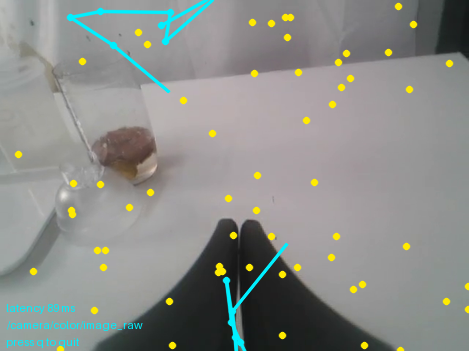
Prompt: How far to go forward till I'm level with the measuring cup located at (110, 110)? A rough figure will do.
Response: 305 millimeters.

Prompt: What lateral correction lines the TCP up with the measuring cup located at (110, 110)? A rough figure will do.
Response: Left: 137 millimeters.

